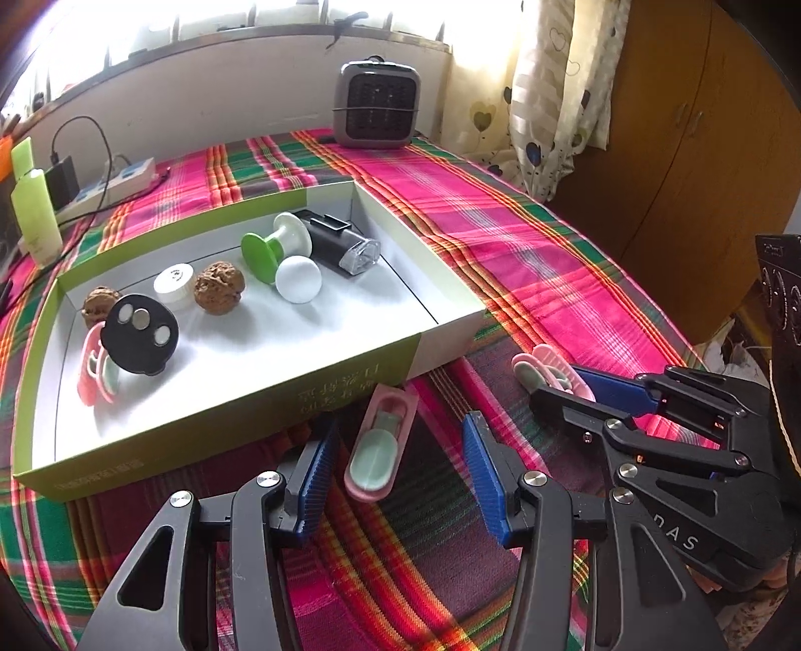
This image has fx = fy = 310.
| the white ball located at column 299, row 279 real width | 2.5 cm |
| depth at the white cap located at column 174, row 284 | 13.5 cm |
